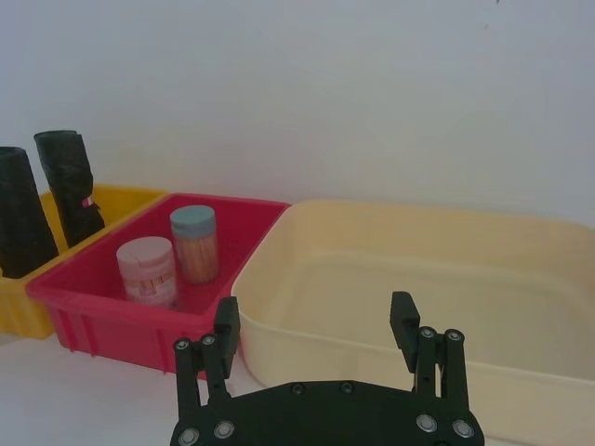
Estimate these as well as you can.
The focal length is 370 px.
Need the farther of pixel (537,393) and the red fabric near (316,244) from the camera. I don't see any red fabric in this image.
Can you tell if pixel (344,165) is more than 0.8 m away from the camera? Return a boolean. false
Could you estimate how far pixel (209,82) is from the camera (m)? 0.497 m
